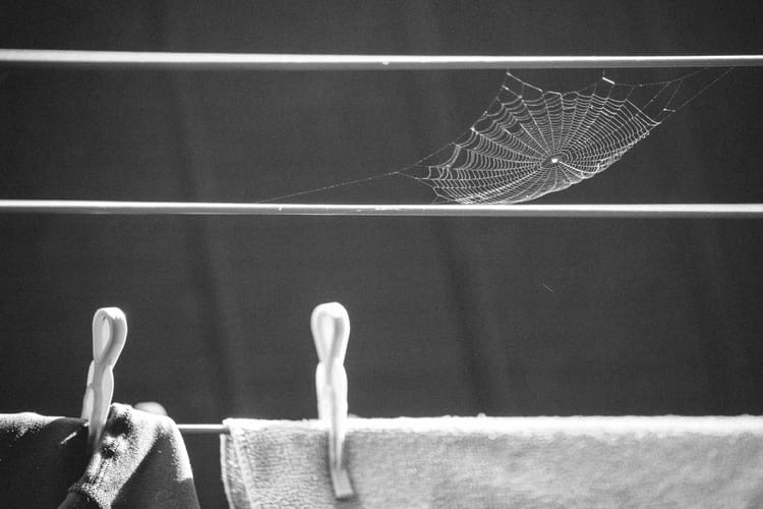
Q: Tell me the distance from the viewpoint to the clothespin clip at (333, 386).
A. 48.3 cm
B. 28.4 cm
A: A
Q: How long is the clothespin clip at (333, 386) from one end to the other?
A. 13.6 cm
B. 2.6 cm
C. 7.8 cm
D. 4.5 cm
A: C
